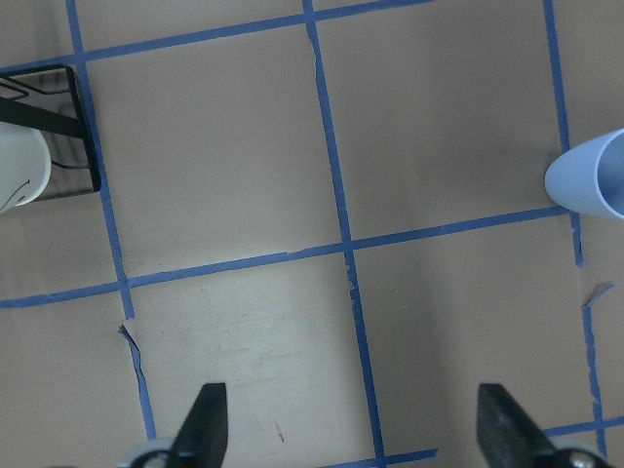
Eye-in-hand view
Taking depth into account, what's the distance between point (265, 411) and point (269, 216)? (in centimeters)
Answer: 21.2cm or so.
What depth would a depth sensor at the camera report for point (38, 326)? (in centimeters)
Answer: Approximately 48.6cm.
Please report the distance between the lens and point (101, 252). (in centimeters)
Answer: Its depth is about 48.0cm.
